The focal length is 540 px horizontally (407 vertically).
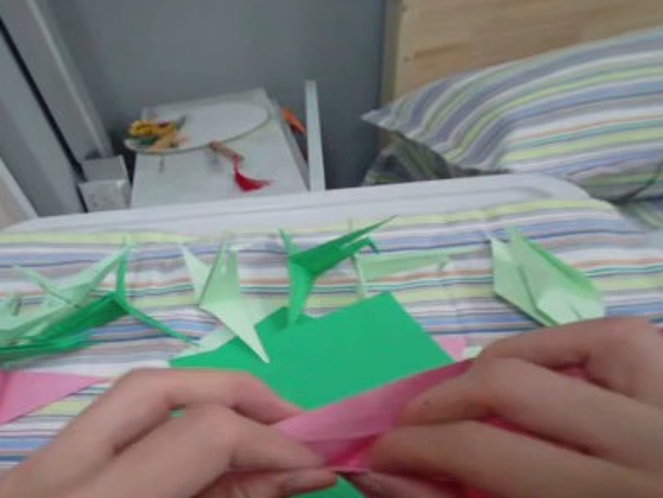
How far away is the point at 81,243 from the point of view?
40.7 cm

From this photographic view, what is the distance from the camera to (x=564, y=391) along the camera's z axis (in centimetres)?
12.5

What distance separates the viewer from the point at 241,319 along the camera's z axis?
32.1 cm

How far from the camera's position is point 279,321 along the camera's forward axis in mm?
325

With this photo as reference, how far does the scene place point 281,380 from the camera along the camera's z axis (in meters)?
0.283

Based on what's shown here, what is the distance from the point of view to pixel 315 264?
0.358m

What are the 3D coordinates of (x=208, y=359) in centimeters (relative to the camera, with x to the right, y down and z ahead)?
(-7.0, 8.2, 29.5)

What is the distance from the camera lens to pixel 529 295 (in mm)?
333

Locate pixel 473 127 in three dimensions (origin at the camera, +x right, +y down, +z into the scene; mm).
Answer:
(166, -187, 784)

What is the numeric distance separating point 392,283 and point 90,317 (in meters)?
0.198

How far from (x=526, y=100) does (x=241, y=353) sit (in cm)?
61.0

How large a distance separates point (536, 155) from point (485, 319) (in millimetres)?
418

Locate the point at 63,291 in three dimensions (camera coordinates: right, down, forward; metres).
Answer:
(-0.170, 0.032, 0.322)

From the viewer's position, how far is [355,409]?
14.7cm

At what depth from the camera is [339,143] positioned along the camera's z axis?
49.95 inches
